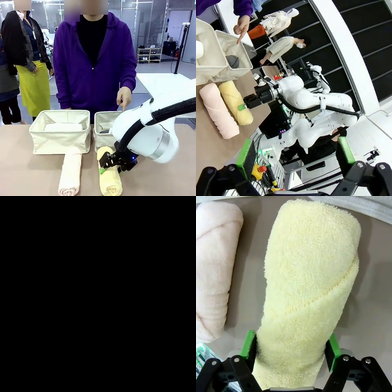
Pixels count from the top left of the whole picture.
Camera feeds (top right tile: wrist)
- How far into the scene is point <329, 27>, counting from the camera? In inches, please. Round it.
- 150 in
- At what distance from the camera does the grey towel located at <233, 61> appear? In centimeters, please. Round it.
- 72 cm
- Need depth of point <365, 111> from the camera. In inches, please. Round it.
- 159 in
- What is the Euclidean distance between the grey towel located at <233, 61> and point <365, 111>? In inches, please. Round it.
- 164 in
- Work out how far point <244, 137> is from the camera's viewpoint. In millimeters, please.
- 655 mm
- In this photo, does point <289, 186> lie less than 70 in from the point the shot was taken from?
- yes
